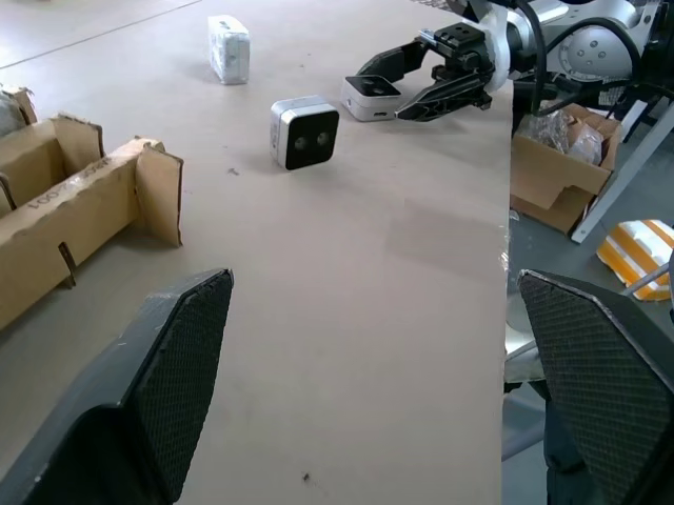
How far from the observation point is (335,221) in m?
0.24

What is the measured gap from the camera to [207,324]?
86 millimetres

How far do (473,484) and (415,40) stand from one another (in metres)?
0.36

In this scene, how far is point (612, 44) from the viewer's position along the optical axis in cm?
32.0

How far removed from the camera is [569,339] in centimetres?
8.1

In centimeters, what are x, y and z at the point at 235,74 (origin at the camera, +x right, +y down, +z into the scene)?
(-8.4, -14.9, 34.1)

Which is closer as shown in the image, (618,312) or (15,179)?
(618,312)

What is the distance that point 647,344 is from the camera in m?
0.06

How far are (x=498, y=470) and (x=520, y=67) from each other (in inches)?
13.02

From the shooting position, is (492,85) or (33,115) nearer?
(33,115)

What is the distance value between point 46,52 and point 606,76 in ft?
1.51

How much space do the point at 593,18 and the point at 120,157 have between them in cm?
35.3

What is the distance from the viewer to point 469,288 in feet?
0.71

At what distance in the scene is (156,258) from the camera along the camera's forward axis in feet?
0.64

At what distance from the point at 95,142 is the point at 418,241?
17.2cm

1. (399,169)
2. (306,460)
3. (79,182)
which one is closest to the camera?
(306,460)

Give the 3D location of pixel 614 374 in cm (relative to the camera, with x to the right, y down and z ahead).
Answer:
(4.6, 2.0, 6.8)

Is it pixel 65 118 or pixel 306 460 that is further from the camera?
pixel 65 118

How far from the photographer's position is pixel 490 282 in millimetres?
222

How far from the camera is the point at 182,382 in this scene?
0.07 metres

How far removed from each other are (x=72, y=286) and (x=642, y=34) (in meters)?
0.41

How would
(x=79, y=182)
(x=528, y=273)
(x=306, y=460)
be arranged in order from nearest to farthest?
(x=528, y=273), (x=306, y=460), (x=79, y=182)

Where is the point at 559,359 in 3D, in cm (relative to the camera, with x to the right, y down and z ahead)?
(4.6, 2.2, 8.5)
